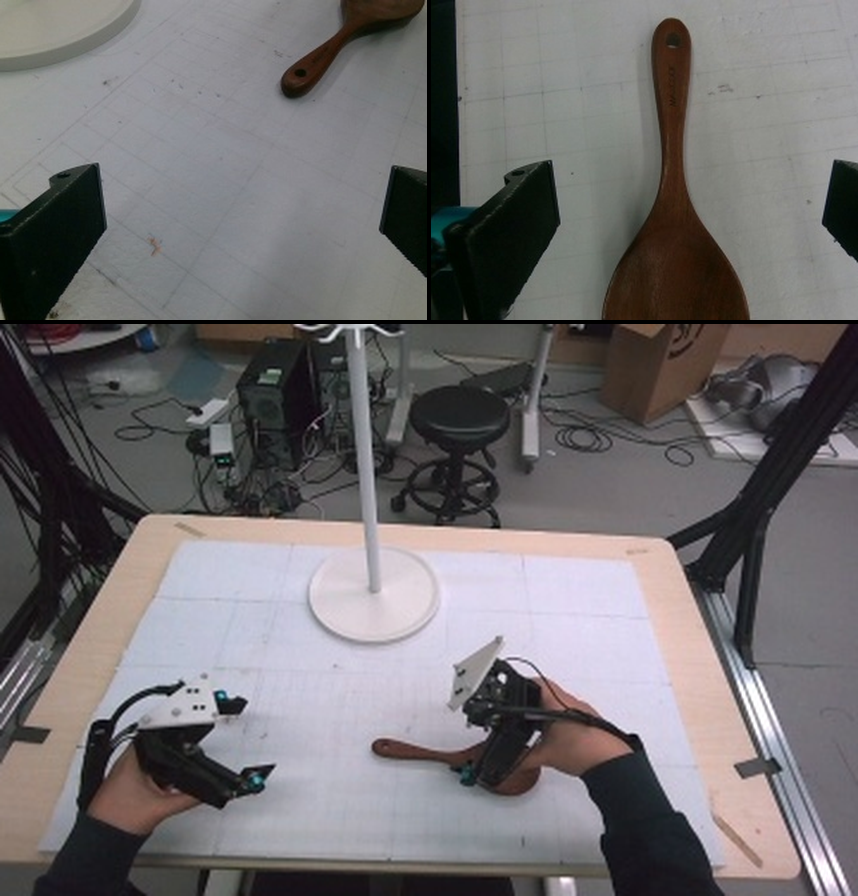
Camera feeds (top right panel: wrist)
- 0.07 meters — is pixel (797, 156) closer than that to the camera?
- no
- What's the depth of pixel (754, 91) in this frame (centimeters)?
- 17.5 centimeters from the camera.
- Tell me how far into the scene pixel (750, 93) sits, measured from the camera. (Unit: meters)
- 0.175 meters, roughly.
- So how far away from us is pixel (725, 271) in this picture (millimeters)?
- 145 millimeters.
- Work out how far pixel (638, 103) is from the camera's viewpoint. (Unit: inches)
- That's 6.9 inches.
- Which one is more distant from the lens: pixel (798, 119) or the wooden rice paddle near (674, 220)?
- Pixel (798, 119) lies farther out.
